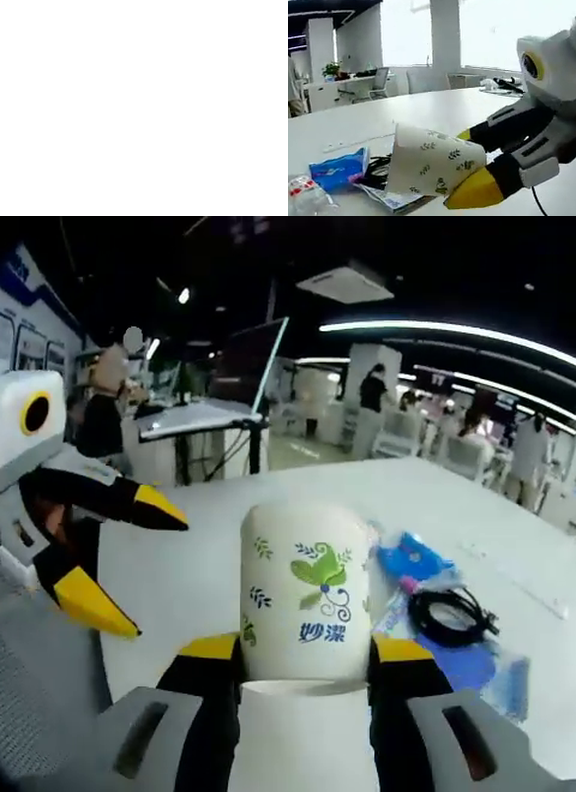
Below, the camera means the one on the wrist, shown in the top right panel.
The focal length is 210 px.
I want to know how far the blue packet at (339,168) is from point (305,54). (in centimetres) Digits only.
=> 615.1
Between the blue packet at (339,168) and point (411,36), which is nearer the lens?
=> blue packet at (339,168)
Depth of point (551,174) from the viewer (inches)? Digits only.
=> 5.2
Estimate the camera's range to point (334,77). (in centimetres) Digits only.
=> 340.6
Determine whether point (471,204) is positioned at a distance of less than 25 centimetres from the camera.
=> Yes
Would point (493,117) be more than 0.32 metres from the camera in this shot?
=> No
